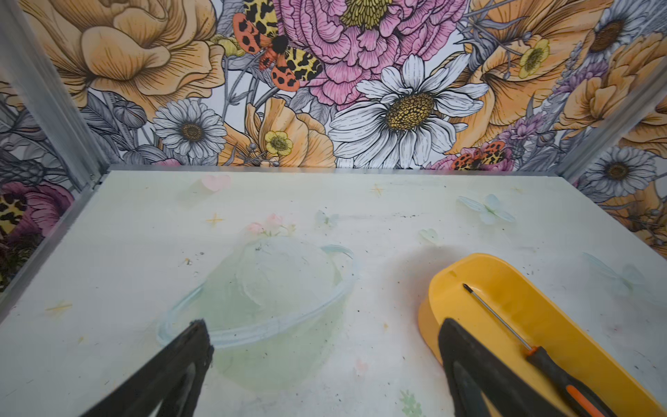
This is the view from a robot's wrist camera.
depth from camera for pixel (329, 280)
around 0.356 m

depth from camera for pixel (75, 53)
around 0.354 m

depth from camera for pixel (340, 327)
around 0.311 m

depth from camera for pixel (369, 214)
around 0.460 m

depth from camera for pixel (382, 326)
around 0.319 m

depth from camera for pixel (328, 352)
around 0.289 m

